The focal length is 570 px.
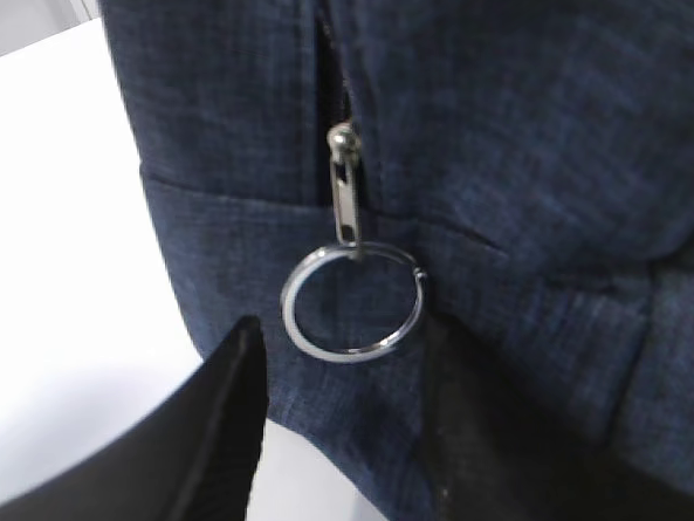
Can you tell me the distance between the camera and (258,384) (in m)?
0.109

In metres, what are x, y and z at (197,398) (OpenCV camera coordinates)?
(-0.022, 0.020, 0.086)

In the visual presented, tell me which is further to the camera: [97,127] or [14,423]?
[97,127]

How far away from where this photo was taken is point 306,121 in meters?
0.100

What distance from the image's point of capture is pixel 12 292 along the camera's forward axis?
0.284 m

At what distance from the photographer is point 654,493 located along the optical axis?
64 millimetres

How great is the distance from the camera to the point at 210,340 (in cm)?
14.0

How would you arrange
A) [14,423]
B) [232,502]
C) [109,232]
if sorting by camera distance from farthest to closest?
1. [109,232]
2. [14,423]
3. [232,502]

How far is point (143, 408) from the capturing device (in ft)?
0.671

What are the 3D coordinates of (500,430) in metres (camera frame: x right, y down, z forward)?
(0.021, 0.023, 0.078)

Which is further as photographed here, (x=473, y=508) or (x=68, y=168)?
(x=68, y=168)

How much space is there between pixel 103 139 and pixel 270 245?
36.1 centimetres

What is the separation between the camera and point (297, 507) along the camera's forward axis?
0.162m

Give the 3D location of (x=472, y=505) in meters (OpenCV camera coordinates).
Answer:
(0.018, 0.035, 0.084)

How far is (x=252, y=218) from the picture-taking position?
0.372 ft

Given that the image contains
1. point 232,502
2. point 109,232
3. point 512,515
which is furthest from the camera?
point 109,232

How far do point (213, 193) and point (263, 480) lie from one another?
3.78 inches

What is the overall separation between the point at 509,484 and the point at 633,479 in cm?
1.4

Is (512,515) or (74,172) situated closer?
(512,515)

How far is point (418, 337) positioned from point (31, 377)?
0.180 meters

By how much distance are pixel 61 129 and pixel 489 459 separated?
1.572 ft

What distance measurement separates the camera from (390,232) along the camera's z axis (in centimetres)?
10.8

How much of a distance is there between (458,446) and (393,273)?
0.035 meters
